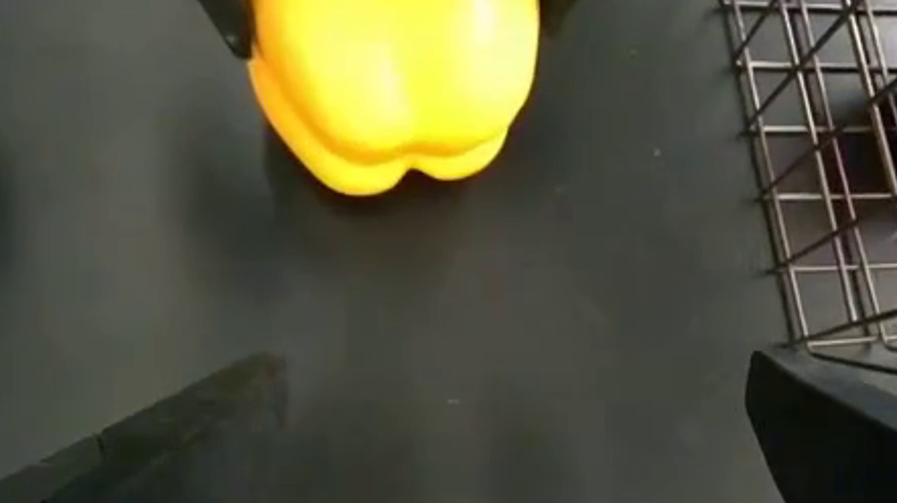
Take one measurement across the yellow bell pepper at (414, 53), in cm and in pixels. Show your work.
Physical size ≈ 6.6 cm
Endpoints: (258, 53), (536, 53)
Size in pixels = 536 − 258 = 278 px
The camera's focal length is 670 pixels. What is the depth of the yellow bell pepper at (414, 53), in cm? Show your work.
Distance from the camera = focal length × physical size ÷ size in pixels = 670 × 6.6 ÷ 278 = 15.9 cm
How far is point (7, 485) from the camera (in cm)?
6.4
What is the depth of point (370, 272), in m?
0.20
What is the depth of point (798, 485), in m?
0.10
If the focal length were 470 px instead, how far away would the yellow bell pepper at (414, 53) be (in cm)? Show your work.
Distance from the camera = focal length × physical size ÷ size in pixels = 470 × 6.6 ÷ 278 = 11.2 cm
